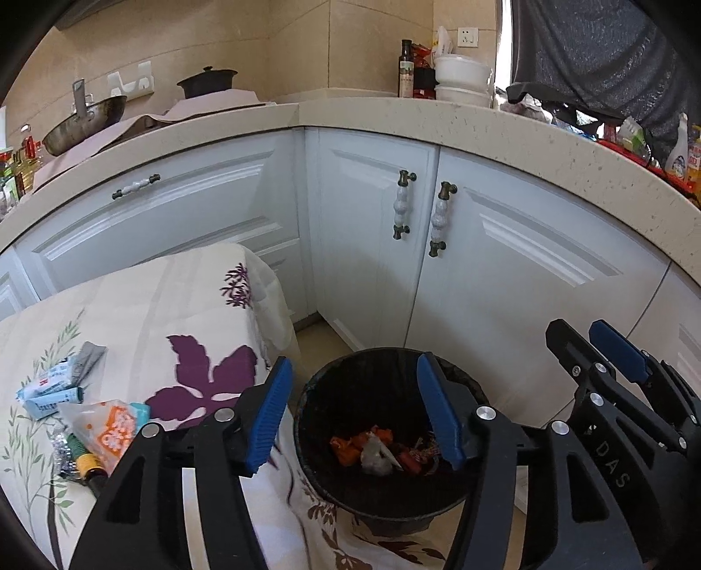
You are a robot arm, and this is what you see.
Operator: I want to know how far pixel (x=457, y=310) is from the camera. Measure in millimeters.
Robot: Roughly 420mm.
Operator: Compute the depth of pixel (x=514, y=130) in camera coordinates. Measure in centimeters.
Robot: 20.5cm or so.
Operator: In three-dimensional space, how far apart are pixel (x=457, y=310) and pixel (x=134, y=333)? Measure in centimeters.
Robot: ~44.5cm
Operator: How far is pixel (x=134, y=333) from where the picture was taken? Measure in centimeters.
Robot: Maybe 19.3cm.
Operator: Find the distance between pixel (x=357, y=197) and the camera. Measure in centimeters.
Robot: 52.0cm, roughly.
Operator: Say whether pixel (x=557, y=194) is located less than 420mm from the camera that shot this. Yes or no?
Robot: Yes.
